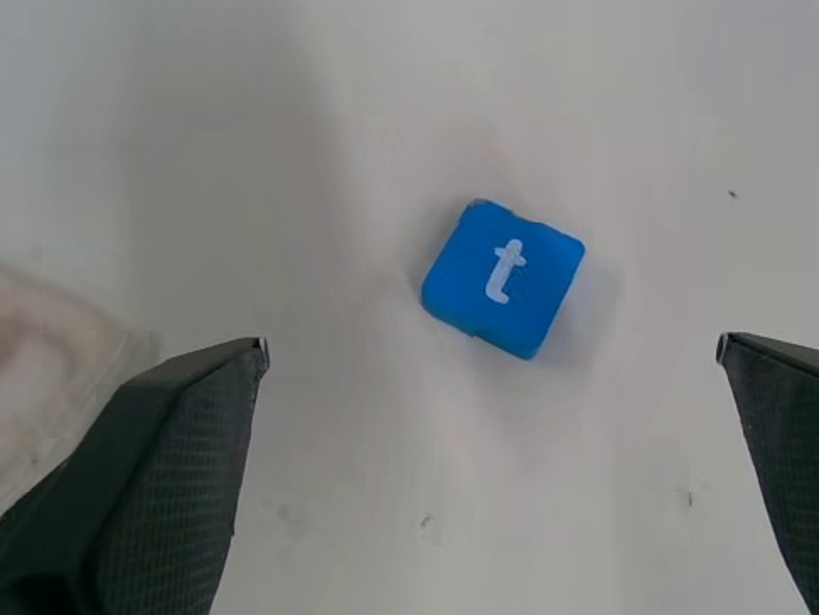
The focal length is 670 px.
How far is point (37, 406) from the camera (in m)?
0.158
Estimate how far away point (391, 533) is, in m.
0.154
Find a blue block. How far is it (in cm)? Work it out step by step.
Position in the image: (501, 277)
Edges: (443, 248), (560, 304)
Size in pixels = √((560 - 443)² + (304 - 248)²) = 130 px
Physical size ≈ 3.5 cm
Distance from the camera = focal length × physical size / size in pixels = 670 × 3.5 / 130 = 18.0 cm
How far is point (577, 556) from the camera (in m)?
0.153
